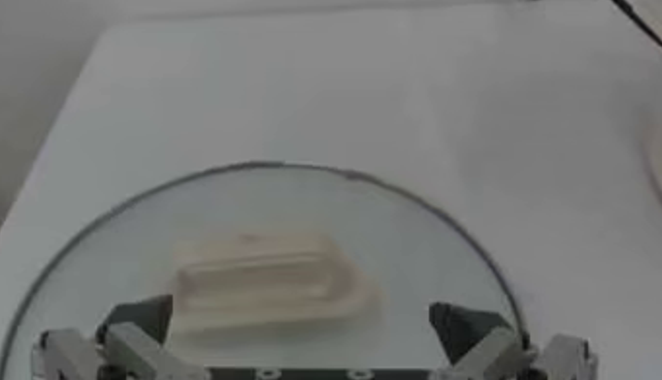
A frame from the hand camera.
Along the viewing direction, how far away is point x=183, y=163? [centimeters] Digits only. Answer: 46.7
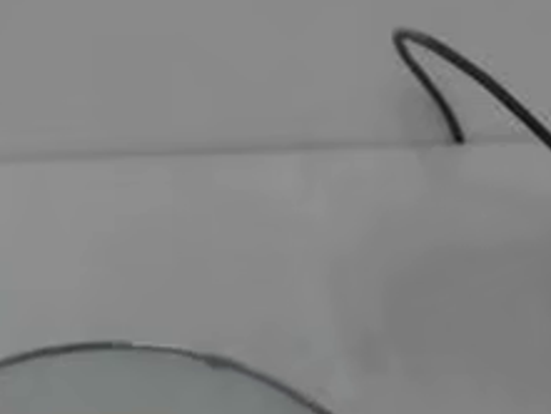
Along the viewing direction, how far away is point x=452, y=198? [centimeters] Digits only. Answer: 65.0
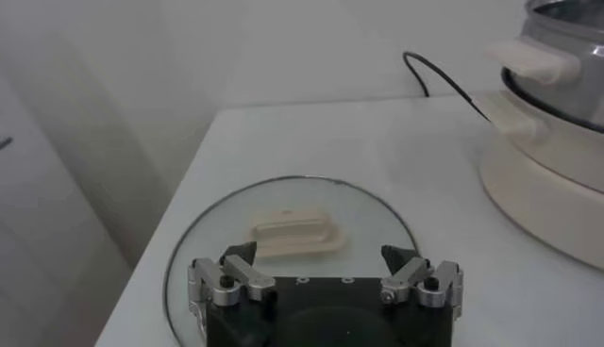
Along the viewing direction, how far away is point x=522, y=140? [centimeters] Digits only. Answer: 32.2
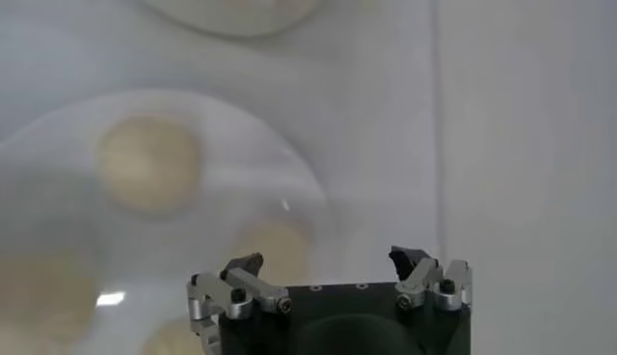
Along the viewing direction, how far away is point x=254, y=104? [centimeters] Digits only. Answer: 35.4
